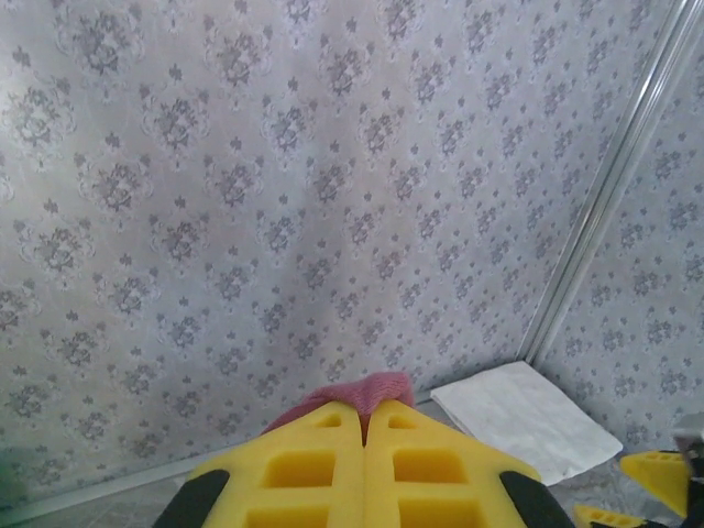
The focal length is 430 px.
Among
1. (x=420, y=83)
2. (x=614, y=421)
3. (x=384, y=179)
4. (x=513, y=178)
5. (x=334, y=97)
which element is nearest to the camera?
(x=334, y=97)

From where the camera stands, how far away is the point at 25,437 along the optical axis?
1.693 ft

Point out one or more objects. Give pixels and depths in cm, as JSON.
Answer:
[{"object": "maroon shirt", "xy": [354, 389], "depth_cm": 8.9}, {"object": "white cloth", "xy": [528, 420], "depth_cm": 79.7}]

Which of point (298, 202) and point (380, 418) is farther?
point (298, 202)

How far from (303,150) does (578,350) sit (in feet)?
2.338

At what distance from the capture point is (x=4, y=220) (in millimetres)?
397

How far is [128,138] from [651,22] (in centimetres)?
74.8

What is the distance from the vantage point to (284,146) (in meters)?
0.486

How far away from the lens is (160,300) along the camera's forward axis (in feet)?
1.671

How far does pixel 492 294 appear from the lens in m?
0.811

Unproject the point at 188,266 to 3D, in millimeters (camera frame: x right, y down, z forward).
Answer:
(-198, 2, 504)

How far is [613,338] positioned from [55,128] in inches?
35.73

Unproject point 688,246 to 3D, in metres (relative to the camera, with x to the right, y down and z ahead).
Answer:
(0.532, -0.029, 0.686)

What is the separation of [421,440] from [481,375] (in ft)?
2.859

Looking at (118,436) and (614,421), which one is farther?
(614,421)

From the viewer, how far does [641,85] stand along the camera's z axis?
696 mm

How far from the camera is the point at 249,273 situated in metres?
0.547

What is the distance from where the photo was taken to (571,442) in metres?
0.767
